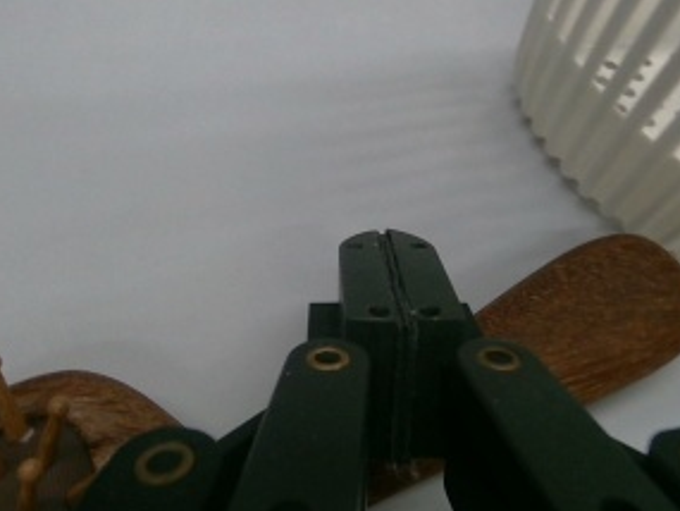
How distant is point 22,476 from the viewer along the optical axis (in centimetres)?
7.8

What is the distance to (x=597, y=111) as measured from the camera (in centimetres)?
12.1

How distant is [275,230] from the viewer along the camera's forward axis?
13.3 cm

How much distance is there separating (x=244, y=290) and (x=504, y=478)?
0.081m

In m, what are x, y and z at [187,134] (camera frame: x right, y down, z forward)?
(-0.044, -0.035, 0.147)

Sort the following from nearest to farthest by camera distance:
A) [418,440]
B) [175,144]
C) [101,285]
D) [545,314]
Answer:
[418,440] → [545,314] → [101,285] → [175,144]

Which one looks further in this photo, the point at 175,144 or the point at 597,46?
the point at 175,144

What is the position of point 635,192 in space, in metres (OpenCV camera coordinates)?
(0.071, -0.015, 0.124)

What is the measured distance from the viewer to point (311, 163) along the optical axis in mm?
144

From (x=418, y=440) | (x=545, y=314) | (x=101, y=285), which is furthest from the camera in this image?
(x=101, y=285)

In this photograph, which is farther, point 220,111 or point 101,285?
point 220,111

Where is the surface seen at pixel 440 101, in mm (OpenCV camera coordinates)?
(30, -47, 157)

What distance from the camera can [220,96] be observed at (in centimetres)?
15.4

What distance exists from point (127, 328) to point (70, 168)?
0.052 metres

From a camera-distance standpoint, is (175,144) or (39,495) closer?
(39,495)

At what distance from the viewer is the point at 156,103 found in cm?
15.1

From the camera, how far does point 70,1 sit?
0.172 meters

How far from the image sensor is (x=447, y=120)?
15.4 cm

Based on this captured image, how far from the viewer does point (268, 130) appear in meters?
0.149

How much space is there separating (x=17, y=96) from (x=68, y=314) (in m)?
0.075

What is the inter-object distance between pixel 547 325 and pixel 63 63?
0.157m

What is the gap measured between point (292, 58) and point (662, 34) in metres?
0.102

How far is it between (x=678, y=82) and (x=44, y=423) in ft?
0.435
